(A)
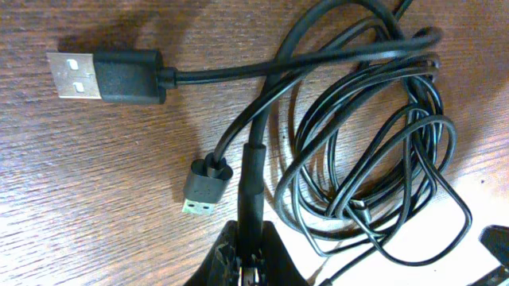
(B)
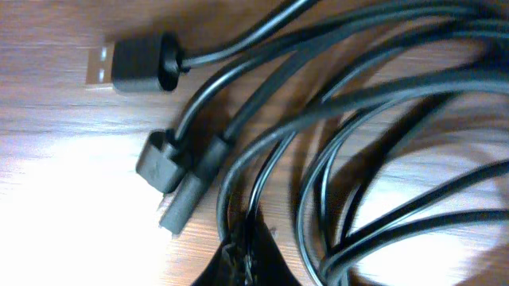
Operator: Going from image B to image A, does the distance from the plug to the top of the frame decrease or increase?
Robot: Increase
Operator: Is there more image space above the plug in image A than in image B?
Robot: Yes
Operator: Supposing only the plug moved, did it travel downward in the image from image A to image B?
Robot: No
